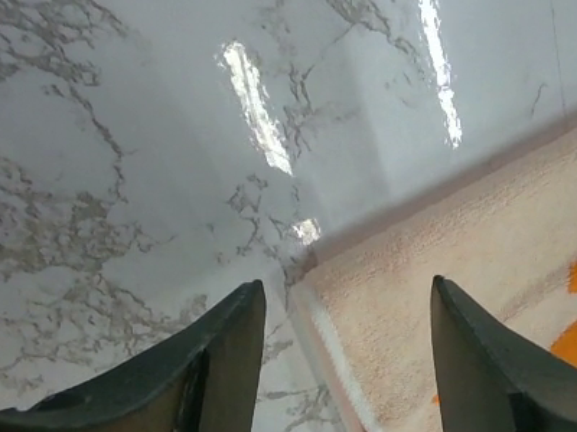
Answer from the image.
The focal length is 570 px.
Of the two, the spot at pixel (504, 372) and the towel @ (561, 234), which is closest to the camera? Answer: That's the spot at pixel (504, 372).
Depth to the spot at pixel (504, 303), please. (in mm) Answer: Depth: 207 millimeters.
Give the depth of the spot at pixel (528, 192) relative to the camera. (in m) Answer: Roughly 0.194 meters.
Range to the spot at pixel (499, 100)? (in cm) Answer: Somewhere near 18.5 centimeters.
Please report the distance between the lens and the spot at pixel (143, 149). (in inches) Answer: 5.7 inches, roughly.
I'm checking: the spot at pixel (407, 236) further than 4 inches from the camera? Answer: Yes.
